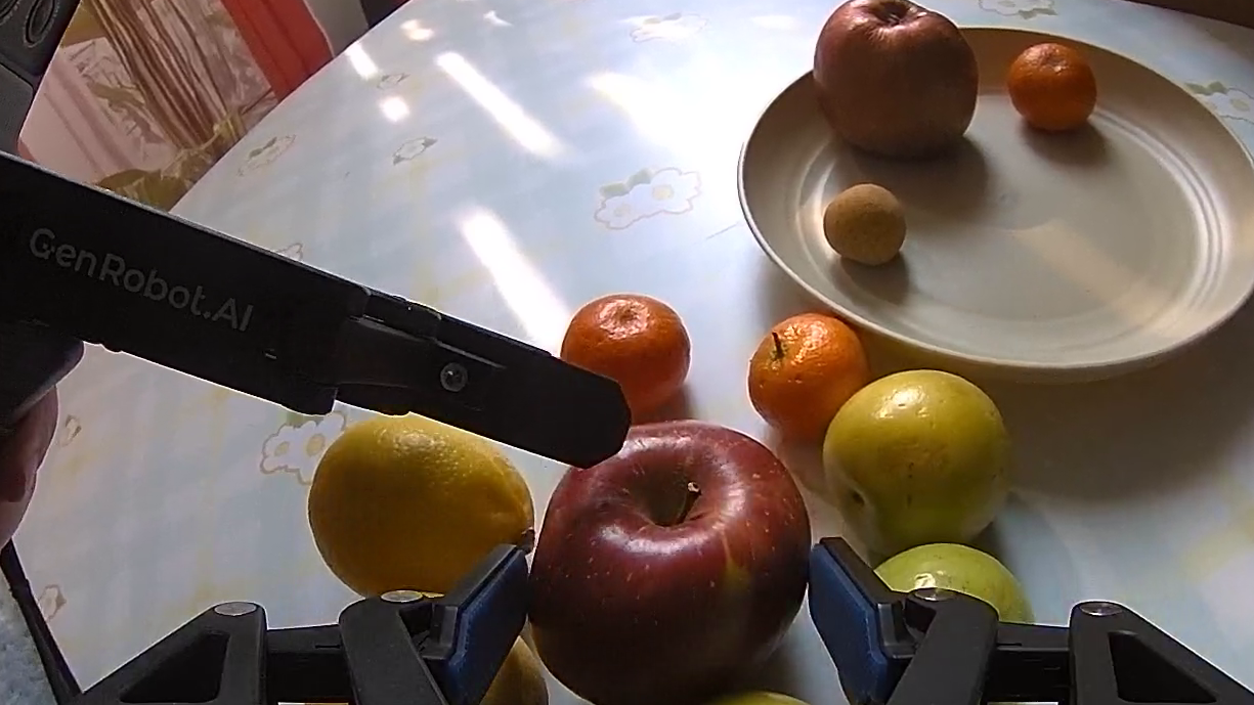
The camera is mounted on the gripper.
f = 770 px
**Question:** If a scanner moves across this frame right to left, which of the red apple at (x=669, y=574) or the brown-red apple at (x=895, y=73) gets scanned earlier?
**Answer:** the brown-red apple

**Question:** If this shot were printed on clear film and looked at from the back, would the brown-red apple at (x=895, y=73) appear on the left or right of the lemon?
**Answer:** left

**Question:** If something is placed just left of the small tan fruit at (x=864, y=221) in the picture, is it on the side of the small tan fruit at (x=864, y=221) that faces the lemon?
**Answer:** yes

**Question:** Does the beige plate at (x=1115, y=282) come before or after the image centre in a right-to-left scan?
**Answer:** before

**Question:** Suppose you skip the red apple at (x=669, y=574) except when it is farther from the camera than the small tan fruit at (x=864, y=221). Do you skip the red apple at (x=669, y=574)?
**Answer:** yes

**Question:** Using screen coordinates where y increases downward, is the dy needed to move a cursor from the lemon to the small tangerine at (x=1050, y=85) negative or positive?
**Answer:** negative

